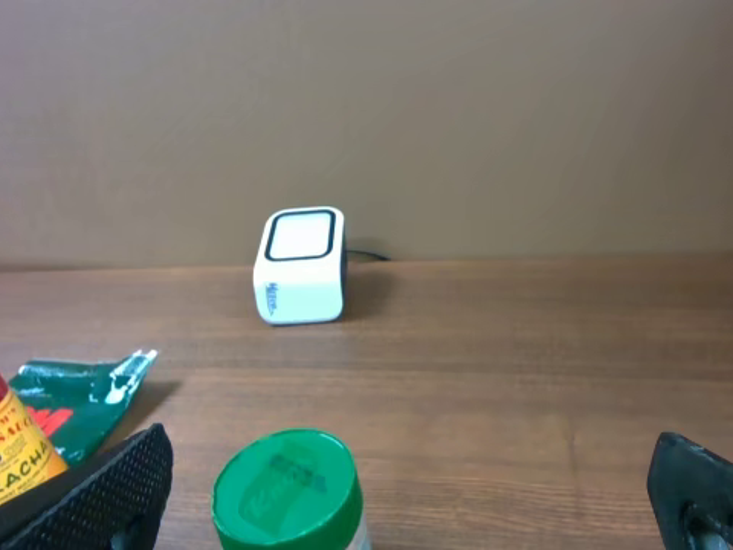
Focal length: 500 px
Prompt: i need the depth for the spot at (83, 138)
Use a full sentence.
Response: Judging by eye, the spot at (83, 138) is 65.5 cm from the camera.

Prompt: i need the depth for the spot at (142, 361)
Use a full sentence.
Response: Judging by eye, the spot at (142, 361) is 43.2 cm from the camera.

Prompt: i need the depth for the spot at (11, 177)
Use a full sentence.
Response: Judging by eye, the spot at (11, 177) is 70.0 cm from the camera.

